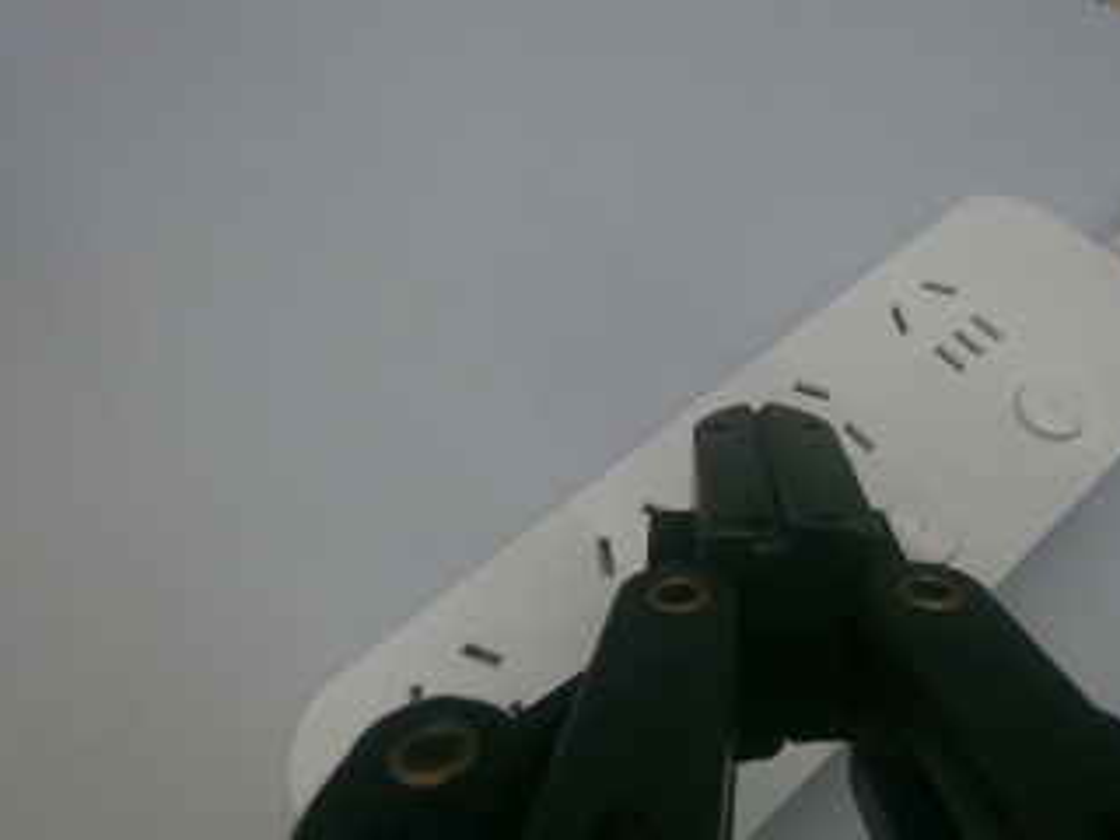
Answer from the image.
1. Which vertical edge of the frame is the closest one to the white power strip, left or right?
right
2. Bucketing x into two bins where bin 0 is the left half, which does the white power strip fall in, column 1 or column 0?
column 1
